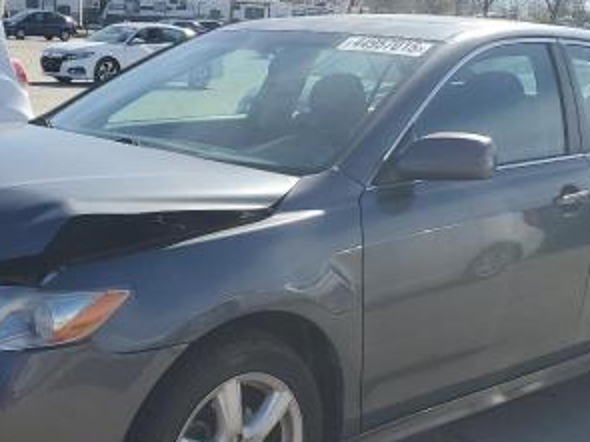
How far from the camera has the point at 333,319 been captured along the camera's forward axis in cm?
326

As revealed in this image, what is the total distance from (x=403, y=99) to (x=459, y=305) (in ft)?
2.34

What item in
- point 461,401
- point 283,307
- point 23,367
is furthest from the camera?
point 461,401

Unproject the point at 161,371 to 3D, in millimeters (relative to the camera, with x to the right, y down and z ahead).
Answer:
(-347, 388, 2805)

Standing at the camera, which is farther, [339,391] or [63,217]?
[339,391]

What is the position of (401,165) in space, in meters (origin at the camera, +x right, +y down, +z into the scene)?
(0.33, -0.17, 3.50)

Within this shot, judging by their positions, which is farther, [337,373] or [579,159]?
[579,159]

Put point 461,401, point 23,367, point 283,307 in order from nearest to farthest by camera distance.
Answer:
point 23,367, point 283,307, point 461,401

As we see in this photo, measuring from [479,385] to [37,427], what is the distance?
185 centimetres

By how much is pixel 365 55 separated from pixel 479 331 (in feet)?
3.51

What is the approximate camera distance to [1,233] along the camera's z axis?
2722mm

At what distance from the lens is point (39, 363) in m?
2.60

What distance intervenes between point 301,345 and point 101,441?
0.79 meters

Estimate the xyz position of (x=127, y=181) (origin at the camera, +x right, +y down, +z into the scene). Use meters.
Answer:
(-0.48, -0.11, 3.11)

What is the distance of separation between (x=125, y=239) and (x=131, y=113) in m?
1.49

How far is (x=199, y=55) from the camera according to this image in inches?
180

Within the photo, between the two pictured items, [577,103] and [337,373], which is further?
[577,103]

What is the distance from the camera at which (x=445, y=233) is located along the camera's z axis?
3.64 meters

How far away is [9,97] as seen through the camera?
25.9ft

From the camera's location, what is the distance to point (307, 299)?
10.4 ft

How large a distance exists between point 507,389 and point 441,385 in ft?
1.42

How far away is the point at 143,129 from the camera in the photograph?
4081mm

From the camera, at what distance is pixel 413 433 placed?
3.68 metres
